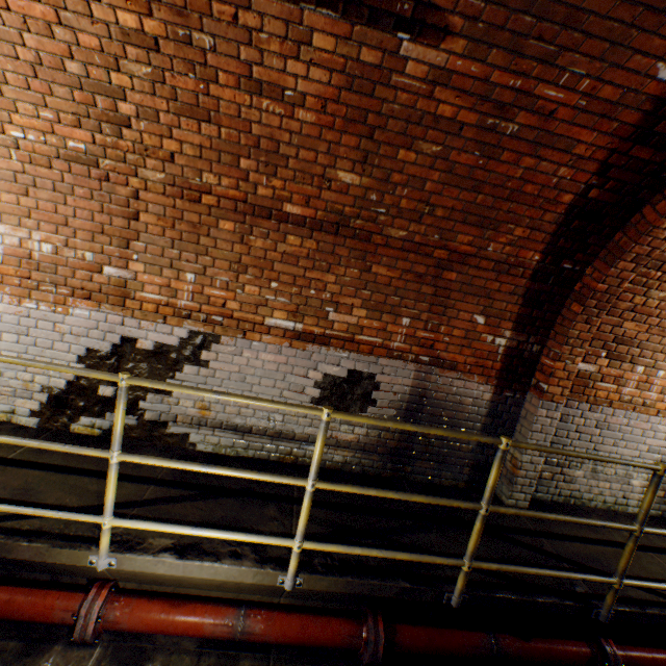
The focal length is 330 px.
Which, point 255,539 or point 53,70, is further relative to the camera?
point 53,70

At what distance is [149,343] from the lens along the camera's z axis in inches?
130

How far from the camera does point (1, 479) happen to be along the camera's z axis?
8.61 ft

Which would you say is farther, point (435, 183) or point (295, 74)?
point (435, 183)

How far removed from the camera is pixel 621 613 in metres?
2.66

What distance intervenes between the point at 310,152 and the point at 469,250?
172cm

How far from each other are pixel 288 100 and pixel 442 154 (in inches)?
49.2

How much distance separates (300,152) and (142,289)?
1970mm

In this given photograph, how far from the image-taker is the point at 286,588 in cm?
232

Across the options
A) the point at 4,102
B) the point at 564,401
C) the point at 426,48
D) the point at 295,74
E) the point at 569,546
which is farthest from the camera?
the point at 564,401

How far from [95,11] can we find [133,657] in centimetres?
439

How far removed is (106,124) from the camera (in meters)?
2.64

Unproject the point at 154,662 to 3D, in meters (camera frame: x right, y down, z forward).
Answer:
(-1.28, 2.36, 2.39)

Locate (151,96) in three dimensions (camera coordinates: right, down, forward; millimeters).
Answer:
(-1360, -1773, 2494)

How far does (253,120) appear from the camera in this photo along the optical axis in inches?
101

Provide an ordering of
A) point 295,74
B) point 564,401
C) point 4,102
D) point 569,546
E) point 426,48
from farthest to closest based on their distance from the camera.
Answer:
1. point 564,401
2. point 569,546
3. point 4,102
4. point 295,74
5. point 426,48

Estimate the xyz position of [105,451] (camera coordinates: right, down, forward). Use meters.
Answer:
(-1.41, 0.73, 2.07)

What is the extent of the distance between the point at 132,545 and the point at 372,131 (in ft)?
11.4

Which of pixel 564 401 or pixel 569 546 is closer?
pixel 569 546

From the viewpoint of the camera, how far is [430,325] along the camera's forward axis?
11.5 feet

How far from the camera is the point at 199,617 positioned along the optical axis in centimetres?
238

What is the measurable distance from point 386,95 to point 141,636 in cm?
431

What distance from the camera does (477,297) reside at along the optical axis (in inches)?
135
